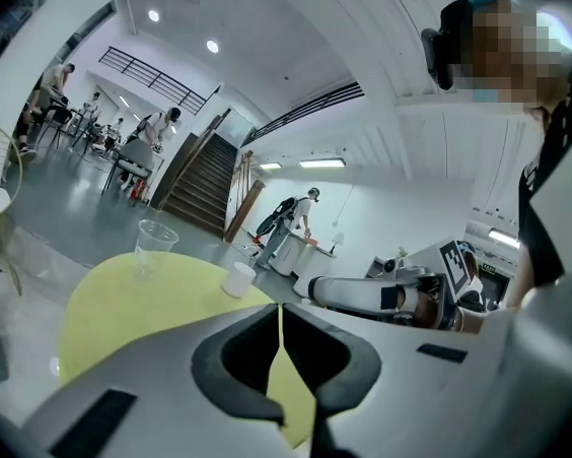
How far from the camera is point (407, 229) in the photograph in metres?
1.850

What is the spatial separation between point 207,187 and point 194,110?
4.060 metres

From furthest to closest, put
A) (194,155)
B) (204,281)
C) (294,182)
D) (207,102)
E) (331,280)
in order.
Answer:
(294,182) > (194,155) > (207,102) > (204,281) > (331,280)

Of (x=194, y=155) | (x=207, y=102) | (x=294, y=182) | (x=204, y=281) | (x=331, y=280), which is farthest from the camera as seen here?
(x=294, y=182)

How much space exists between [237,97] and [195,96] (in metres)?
1.886

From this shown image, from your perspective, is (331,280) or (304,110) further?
(304,110)

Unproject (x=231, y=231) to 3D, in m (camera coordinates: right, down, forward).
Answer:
(-0.981, 0.036, 2.667)

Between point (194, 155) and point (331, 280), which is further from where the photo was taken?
point (194, 155)

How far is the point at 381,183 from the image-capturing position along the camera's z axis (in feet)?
7.861

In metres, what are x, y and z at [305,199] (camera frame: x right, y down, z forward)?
(0.336, -0.499, 2.559)

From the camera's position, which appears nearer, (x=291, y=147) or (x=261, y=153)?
(x=291, y=147)

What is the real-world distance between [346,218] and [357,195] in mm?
497

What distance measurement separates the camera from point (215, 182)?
3496 mm

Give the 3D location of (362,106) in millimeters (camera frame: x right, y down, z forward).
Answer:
(986, -1556, 1536)

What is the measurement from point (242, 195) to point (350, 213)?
2.196m

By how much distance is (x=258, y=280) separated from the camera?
1.911 metres

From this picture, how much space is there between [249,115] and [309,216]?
20.270 ft

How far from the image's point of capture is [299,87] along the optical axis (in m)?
4.399

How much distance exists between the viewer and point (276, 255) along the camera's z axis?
110.16 inches

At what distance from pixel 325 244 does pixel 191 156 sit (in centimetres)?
375.2

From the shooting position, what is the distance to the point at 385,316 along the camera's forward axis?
118 millimetres

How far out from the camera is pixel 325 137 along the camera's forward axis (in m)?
2.584

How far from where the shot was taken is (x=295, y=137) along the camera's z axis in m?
2.913
